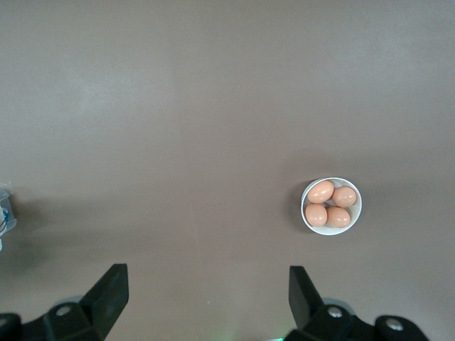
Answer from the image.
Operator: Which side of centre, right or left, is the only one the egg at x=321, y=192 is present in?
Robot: Right
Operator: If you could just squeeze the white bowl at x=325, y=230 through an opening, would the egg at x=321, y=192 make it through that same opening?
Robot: Yes
